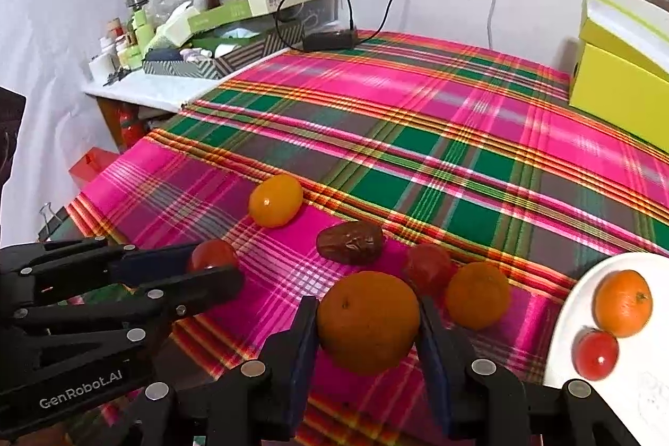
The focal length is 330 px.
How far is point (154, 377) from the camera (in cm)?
8.3
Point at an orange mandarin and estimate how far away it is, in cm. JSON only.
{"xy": [369, 321], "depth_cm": 9.7}
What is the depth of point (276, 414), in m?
0.066
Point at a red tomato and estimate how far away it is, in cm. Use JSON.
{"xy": [596, 354], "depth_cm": 12.6}
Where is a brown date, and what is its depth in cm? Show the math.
Position in the image: (350, 242)
Edges: (315, 243), (384, 243)
Apparent size = 384 - 315 = 69 px
Physical size ≈ 4.1 cm
Distance = focal length * physical size / apparent size = 330 * 4.1 / 69 = 19.6 cm
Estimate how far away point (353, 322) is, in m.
0.098
